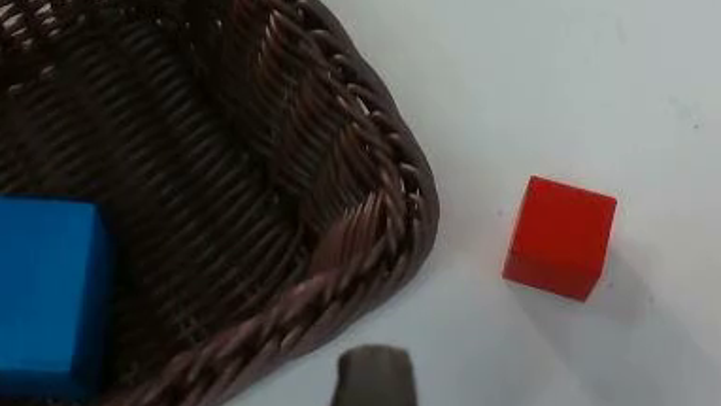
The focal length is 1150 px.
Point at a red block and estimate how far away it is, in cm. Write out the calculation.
Location: (563, 225)
Opposite edges: (547, 289), (574, 187)
Size in the image = √((574 − 547)² + (289 − 187)²) = 106 px
True size ≈ 3.6 cm
Distance from the camera = focal length × true size ÷ size in the image = 1150 × 3.6 ÷ 106 = 39.1 cm
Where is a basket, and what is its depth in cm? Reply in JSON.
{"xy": [148, 65], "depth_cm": 42.7}
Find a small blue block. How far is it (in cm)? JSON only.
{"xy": [14, 272], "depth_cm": 33.0}
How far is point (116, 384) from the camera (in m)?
0.375
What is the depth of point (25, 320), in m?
0.324
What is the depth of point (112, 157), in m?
0.410
